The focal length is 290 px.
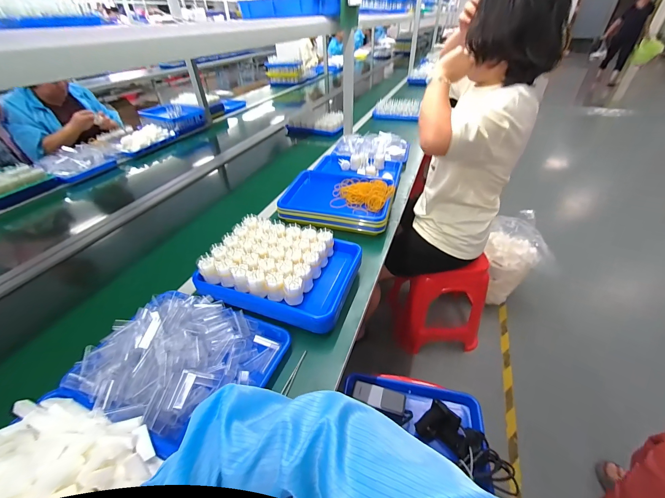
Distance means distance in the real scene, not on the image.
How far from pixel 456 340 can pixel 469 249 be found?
548 millimetres

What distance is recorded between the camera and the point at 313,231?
28.04 inches

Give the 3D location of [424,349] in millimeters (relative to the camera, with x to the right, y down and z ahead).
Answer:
(436, 474, 1381)

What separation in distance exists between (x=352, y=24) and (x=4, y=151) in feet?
5.631

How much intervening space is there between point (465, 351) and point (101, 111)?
7.523 ft

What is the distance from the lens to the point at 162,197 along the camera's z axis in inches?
45.33

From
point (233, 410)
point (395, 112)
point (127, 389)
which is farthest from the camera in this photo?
point (395, 112)

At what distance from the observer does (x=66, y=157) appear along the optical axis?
1321mm

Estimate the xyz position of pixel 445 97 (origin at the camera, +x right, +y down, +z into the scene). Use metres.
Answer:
(0.299, -0.401, 0.776)

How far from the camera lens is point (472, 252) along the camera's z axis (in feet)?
3.579

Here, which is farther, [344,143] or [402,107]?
[402,107]

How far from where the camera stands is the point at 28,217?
119.7cm

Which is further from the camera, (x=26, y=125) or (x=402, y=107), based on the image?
(x=402, y=107)

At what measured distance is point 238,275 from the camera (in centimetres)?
60.9

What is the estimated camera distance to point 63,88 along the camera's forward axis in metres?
1.487

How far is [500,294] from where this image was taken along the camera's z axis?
5.051ft

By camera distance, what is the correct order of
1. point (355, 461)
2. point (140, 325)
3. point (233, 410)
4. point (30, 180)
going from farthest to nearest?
point (30, 180), point (140, 325), point (233, 410), point (355, 461)

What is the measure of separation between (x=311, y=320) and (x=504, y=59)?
2.761 ft

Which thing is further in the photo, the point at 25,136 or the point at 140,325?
the point at 25,136

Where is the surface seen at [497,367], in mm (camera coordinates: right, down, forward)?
(761, 547, 1350)

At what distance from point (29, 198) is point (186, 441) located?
4.606 ft

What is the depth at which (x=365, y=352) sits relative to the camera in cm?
149.9

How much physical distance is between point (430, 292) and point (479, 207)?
0.412 meters
